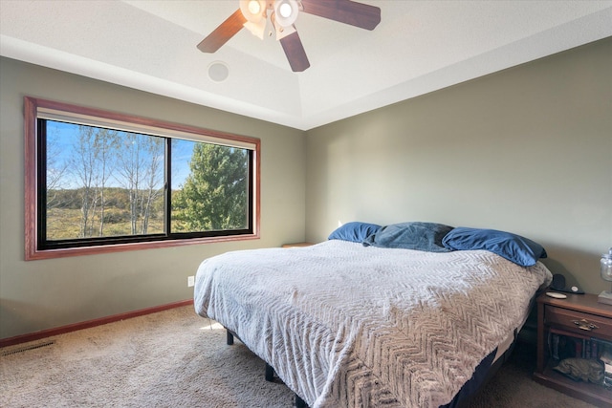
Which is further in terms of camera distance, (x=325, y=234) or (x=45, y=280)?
(x=325, y=234)

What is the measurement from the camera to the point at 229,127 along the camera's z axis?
3.43m

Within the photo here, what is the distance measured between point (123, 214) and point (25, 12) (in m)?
1.74

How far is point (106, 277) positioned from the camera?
8.50 feet

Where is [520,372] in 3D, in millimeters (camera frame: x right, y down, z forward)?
(1521, 1192, 1877)

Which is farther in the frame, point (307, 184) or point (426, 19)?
point (307, 184)

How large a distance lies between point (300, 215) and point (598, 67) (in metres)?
3.41

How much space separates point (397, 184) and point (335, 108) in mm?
1197

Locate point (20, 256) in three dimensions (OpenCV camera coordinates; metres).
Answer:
(-2.38, 0.44, 2.21)

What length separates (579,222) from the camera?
1997 mm

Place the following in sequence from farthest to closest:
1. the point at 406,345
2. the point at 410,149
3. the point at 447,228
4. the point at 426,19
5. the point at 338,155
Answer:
1. the point at 338,155
2. the point at 410,149
3. the point at 447,228
4. the point at 426,19
5. the point at 406,345

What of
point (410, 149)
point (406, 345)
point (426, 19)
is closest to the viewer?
point (406, 345)

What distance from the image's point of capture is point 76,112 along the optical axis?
241 centimetres

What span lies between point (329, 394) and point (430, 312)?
498 mm

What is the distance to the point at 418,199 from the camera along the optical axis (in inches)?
115

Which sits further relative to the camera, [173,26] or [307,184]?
[307,184]

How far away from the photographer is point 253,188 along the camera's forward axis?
3732mm

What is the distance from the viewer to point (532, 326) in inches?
84.5

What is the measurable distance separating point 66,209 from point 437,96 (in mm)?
3848

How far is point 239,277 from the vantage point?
167cm

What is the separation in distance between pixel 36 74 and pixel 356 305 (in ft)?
10.3

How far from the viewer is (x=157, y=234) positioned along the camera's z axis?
3018 millimetres

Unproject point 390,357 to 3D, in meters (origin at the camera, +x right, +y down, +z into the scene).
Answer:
(0.28, 0.52, 0.89)
